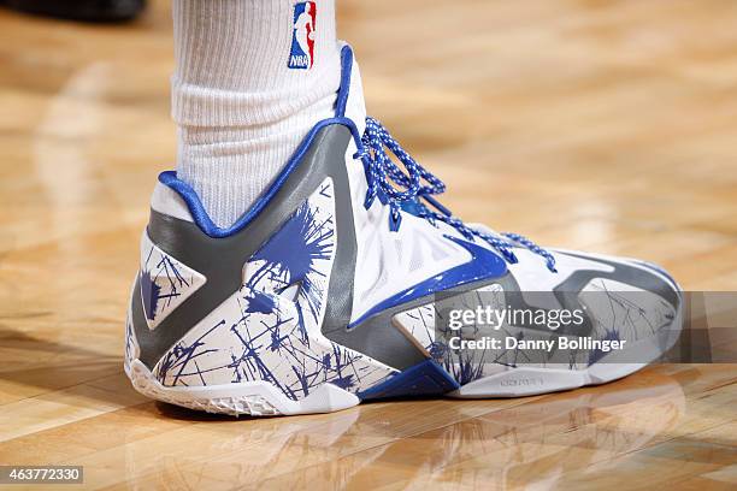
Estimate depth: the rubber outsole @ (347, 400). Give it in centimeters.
120.9
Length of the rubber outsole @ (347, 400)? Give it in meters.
0.309
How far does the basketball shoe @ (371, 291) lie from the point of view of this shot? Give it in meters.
1.208
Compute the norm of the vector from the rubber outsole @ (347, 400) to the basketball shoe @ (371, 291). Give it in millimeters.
65
